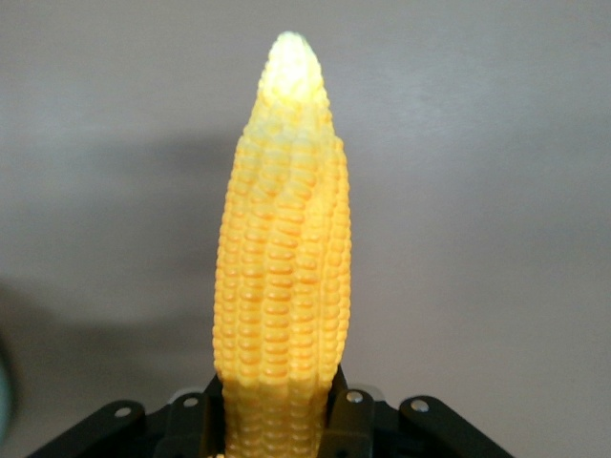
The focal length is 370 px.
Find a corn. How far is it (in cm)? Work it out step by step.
Pixel: (283, 262)
Edge pixels: (220, 242), (349, 248)
Size in pixels = √((349 - 220)² + (248 - 242)²) = 129 px
True size ≈ 4.0 cm
Distance from the camera = focal length × true size / size in pixels = 370 × 4.0 / 129 = 11.5 cm
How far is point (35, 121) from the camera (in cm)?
32.3
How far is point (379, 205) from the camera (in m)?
0.337
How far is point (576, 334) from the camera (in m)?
0.368
